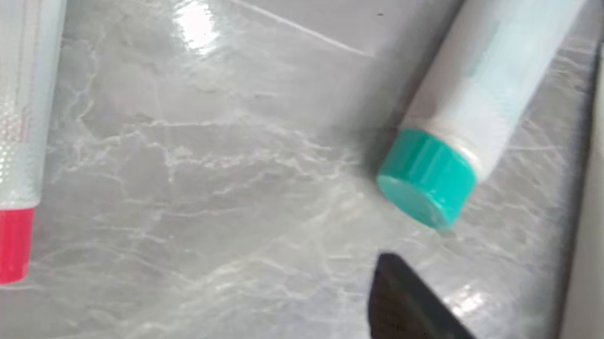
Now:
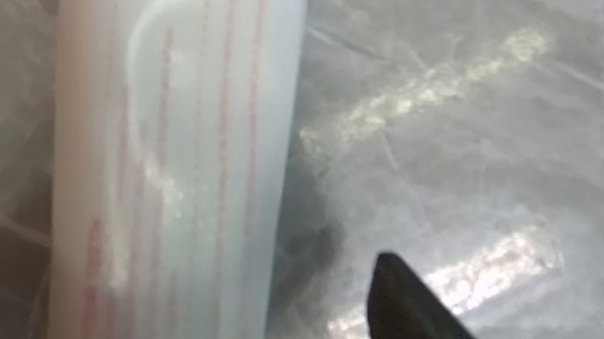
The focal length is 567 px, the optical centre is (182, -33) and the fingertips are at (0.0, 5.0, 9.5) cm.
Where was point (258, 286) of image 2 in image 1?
[46, 94]
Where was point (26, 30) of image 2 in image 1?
out of view
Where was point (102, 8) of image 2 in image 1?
out of view
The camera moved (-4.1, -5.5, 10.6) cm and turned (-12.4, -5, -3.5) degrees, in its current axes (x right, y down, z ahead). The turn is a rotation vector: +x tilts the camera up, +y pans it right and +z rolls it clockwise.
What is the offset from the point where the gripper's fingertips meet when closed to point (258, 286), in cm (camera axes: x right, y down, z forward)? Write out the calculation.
Same point in image 1: (46, 94)
Lens distortion: small
Without the rotation = (46, 94) rotated by (12.4, 5, 3.5) degrees = (96, -38)
Disparity in y = -38 - 286 = -324 px
Pixels from centre = -38 - (-33) = -5 px
Depth = (focal length × move down - pixels from centre × move ahead) / disparity = (567 × (-5.5) - (-5) × 10.6) / (-324) = (-3118.5 - (-53)) / (-324) = -3065.5 / (-324) = 9.5 cm
Right of the camera ≈ 1.3 cm
Down from the camera ≈ 5.0 cm
Offset = (right, down, depth) - fingertips = (1.3, 5.0, 9.5) - (0.0, 5.0, 9.5) = (1.3, 0.0, 0.0) cm
Between the fingers? yes
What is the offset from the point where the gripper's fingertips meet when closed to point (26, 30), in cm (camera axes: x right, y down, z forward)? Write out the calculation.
Same point in image 1: out of view, so can't triangulate
Depth ≈ 10.2 cm
Right of the camera = (x - centre x) × depth / focal length = (26 - 182) × 10.2 / 567 = -2.8 cm
Down from the camera = (y - centre y) × depth / focal length = (30 - (-33)) × 10.2 / 567 = 1.1 cm
Offset = (right, down, depth) - fingertips = (-2.8, 1.1, 10.2) - (0.0, 5.0, 9.5) = (-2.8, -3.9, 0.7) cm
Between the fingers? no
